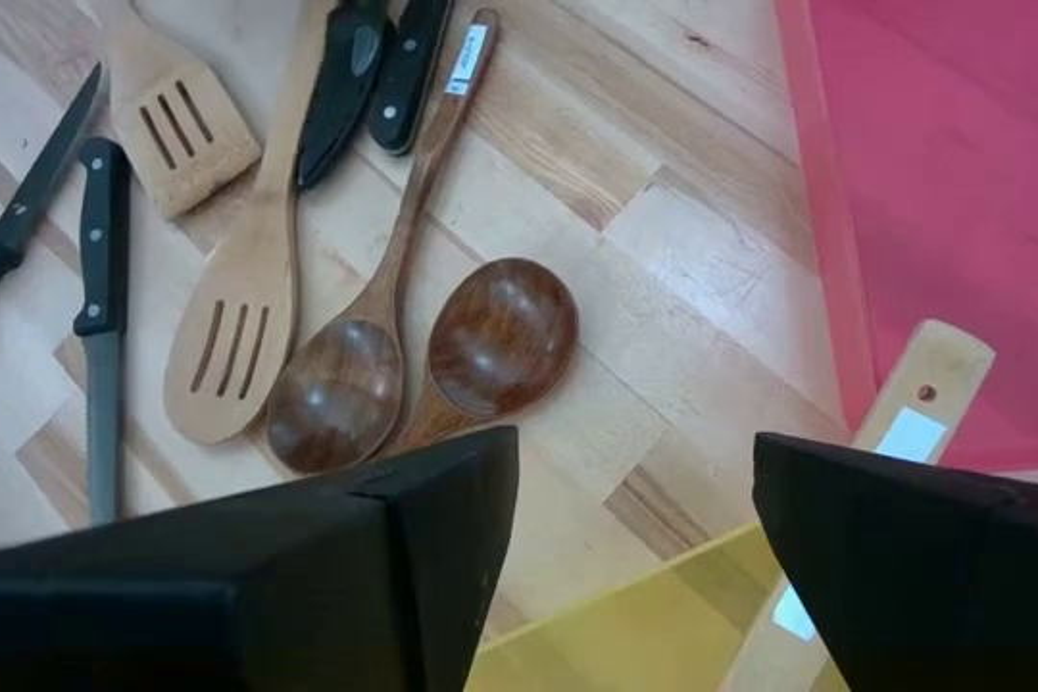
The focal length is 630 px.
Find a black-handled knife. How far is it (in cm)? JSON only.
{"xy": [406, 70], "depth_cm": 29.7}
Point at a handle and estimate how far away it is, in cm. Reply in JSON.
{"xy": [108, 170], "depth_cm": 31.6}
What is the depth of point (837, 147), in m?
0.271
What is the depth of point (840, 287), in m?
0.250
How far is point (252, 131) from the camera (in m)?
0.320
